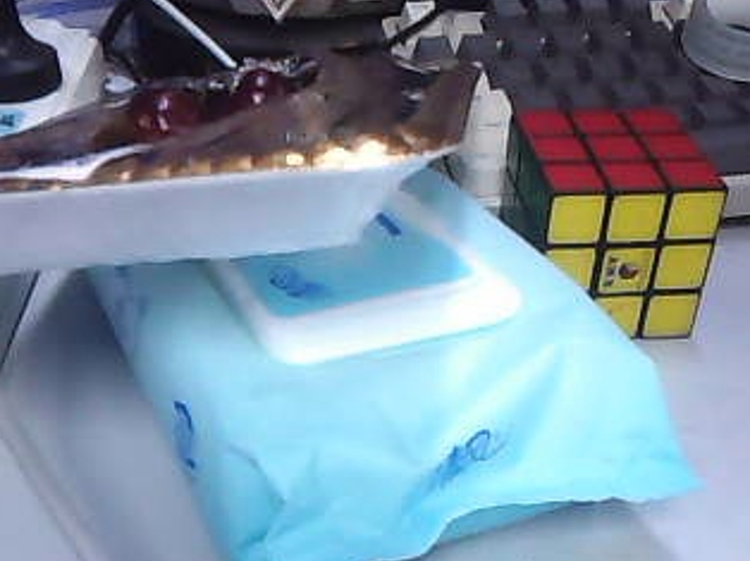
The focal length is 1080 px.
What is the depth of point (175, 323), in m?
0.279
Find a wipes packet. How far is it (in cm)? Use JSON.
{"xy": [419, 402], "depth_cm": 25.0}
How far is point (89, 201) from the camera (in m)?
0.212
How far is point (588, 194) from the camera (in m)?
0.323
